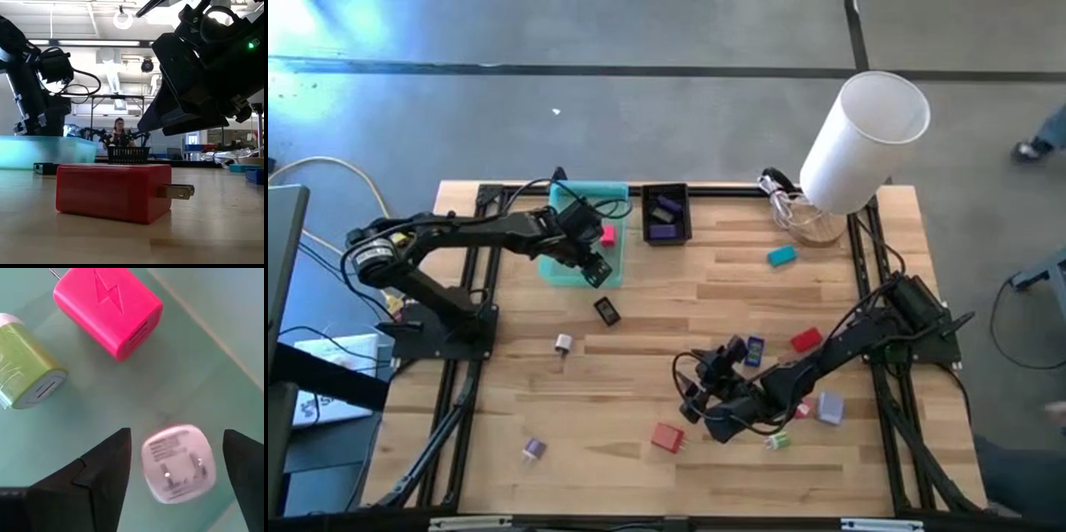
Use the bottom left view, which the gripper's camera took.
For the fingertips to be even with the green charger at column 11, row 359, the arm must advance 1 centimetre.
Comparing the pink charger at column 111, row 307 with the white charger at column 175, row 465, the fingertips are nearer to the white charger.
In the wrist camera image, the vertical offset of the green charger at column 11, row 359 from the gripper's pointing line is 4 centimetres up.
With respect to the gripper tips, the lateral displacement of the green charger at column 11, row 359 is 8 centimetres to the left.
